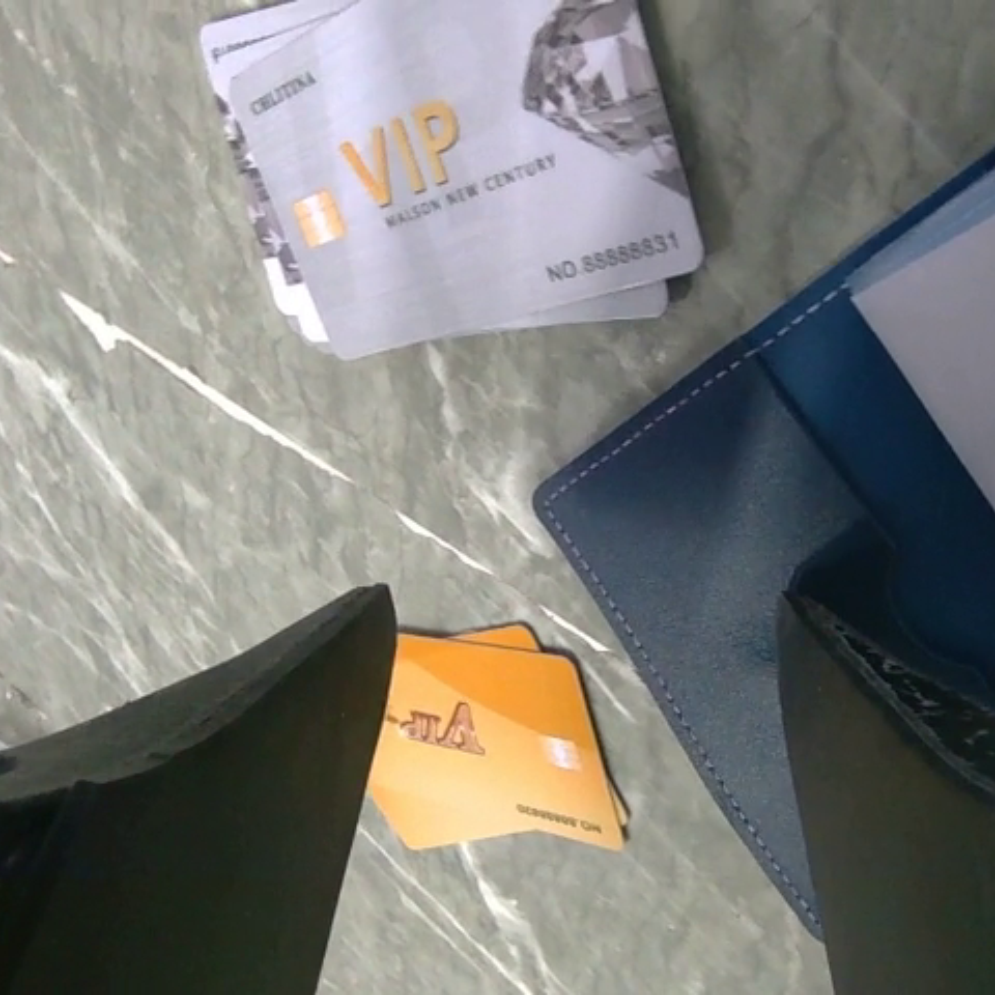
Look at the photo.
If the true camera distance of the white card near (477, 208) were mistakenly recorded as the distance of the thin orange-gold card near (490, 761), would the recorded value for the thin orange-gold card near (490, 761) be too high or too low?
Too low
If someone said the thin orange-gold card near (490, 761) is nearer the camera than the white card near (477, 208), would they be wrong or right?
Wrong
